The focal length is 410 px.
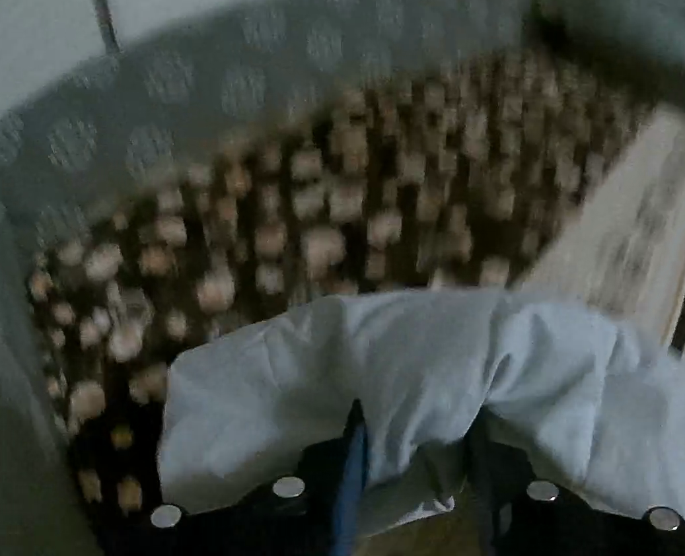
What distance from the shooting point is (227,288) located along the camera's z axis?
42.0cm

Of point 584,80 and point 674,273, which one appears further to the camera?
point 584,80

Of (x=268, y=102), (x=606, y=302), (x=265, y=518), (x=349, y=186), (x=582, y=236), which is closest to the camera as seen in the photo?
(x=265, y=518)

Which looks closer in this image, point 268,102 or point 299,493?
point 299,493

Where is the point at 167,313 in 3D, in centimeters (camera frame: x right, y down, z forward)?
(-18.4, 3.3, 40.3)

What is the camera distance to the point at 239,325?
38.4cm

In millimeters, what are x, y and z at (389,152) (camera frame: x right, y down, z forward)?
(64, -184, 586)

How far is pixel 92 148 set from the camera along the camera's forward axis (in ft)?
1.758

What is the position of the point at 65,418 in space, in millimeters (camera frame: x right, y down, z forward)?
(-282, 125, 323)

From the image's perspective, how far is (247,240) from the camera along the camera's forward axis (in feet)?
1.550

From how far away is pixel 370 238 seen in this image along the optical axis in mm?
452

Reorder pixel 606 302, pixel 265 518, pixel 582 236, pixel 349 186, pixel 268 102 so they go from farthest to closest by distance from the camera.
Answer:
1. pixel 268 102
2. pixel 349 186
3. pixel 582 236
4. pixel 606 302
5. pixel 265 518

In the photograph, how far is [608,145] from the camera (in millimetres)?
569

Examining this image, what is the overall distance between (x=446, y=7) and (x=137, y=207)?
0.794 meters

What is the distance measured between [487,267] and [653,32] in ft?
2.961

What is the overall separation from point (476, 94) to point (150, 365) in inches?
28.42

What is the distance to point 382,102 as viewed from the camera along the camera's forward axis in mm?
722

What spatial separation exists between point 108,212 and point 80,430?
14.64 inches

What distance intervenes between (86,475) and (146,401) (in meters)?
0.091

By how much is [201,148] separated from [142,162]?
0.103m

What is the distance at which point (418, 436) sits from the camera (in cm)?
10.3

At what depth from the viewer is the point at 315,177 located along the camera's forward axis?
55.5 centimetres

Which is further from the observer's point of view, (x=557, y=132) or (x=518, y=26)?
(x=518, y=26)
